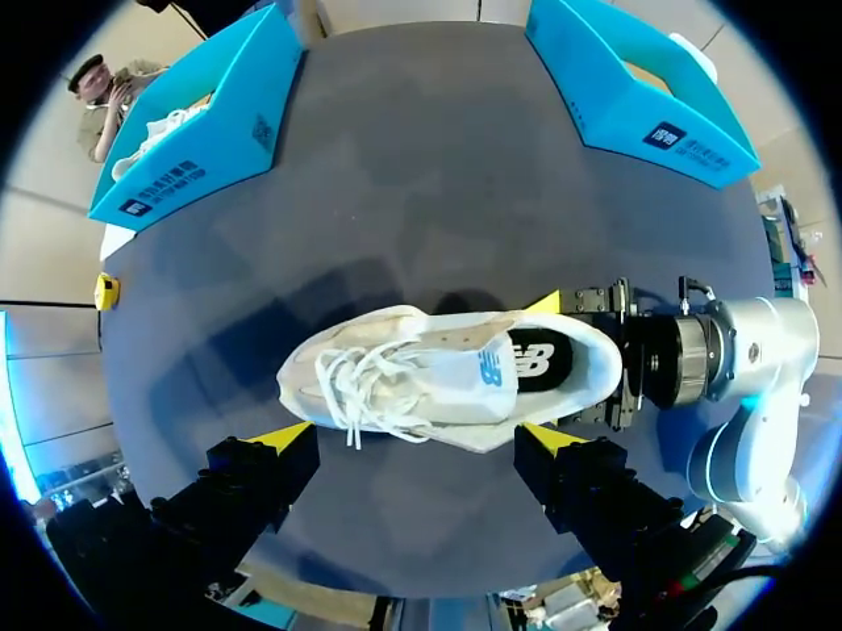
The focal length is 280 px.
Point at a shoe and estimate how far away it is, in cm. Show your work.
Location: (413, 375)
Opposite edges: (448, 441), (451, 315)
Span in pixels = √((451 - 448)² + (441 - 315)²) = 126 px
Actual span ≈ 8.9 cm
Depth = focal length · actual span / span in pixels = 280 · 8.9 / 126 = 19.8 cm
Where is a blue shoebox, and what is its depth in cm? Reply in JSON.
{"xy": [238, 117], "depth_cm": 19.4}
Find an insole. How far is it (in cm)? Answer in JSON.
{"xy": [542, 349], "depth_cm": 22.7}
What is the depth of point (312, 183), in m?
0.282
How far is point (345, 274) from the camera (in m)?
0.279
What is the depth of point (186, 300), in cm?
29.5
